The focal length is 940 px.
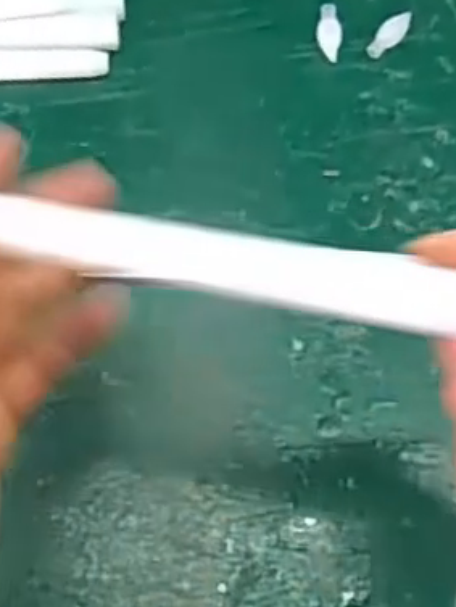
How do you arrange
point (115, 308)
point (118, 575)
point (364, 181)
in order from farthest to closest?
point (364, 181), point (118, 575), point (115, 308)

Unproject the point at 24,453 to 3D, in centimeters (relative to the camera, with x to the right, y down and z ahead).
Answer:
(-7.7, 5.6, 36.1)

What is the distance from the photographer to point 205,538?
35.0 centimetres

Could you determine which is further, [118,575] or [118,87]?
[118,87]

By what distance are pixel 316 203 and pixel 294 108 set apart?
50mm

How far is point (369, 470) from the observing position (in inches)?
14.23

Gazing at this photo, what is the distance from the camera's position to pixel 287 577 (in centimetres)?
34.6

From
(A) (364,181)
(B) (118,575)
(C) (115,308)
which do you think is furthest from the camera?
(A) (364,181)

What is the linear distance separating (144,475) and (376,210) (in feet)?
0.480

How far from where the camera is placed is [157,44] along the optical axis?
1.418 feet

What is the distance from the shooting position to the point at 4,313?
266 mm

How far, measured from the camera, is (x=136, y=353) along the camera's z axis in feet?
1.233

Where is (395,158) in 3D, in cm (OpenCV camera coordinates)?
(7.3, -6.4, 41.3)

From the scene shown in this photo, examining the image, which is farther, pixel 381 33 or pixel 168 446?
pixel 381 33

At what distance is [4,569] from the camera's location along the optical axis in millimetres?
345

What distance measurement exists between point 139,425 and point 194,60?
0.569 ft

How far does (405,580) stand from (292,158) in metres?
0.177

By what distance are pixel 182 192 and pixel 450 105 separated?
0.128m

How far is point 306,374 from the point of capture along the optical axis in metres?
0.374

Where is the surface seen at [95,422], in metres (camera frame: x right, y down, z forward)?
(-0.051, 0.045, 0.367)

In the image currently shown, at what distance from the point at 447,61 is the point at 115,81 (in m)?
0.153

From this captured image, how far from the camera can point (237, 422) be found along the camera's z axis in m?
0.365

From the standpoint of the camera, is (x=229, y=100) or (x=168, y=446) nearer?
(x=168, y=446)
